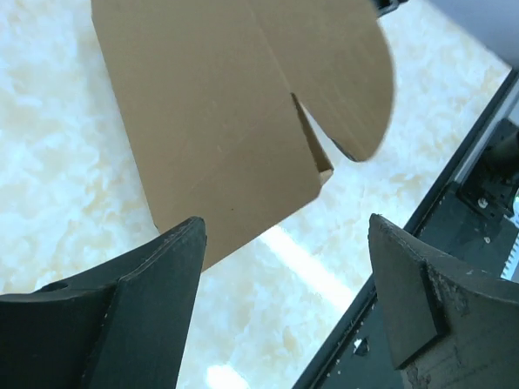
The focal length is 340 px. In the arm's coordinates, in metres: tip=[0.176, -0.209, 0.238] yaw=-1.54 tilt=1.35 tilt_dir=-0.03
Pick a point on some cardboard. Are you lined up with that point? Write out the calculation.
Cardboard: at (215, 56)
Spot straight below the gripper: (232, 296)
Offset right in the image: about -0.040 m
Offset up in the image: about 0.131 m
Image right, in the arm's axes = (cos(yaw), sin(yaw)) = (cos(-1.54), sin(-1.54)) = (0.031, -1.000)
Image up, in the arm's axes = (-sin(yaw), cos(yaw)) = (1.000, 0.031)
Move = offset right * image right + offset up * image up = -0.040 * (0.031, -1.000) + 0.131 * (1.000, 0.031) = (0.130, 0.044) m
Goal = tip + move = (0.176, -0.209) + (0.130, 0.044) = (0.306, -0.165) m
Length of the move = sqrt(0.130^2 + 0.044^2) = 0.137 m
Lined up (within 0.02 m)? 0.137 >= 0.02, so no
